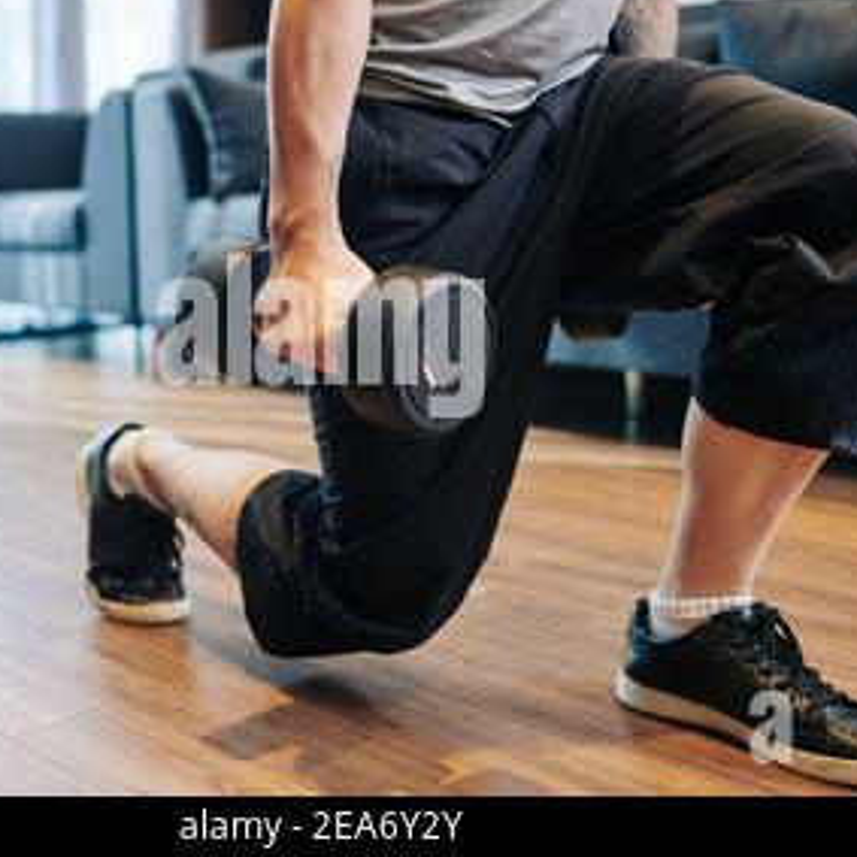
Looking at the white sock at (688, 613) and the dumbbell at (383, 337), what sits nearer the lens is the dumbbell.
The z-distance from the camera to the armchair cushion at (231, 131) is 4.42 m.
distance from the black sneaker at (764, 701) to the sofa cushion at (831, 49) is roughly 2.13 m
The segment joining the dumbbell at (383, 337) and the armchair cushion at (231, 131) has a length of 2.73 m.
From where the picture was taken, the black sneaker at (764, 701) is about 1.95 m away.
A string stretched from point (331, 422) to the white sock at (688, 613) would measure 0.41 m.
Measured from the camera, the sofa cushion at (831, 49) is 3.80 m away.
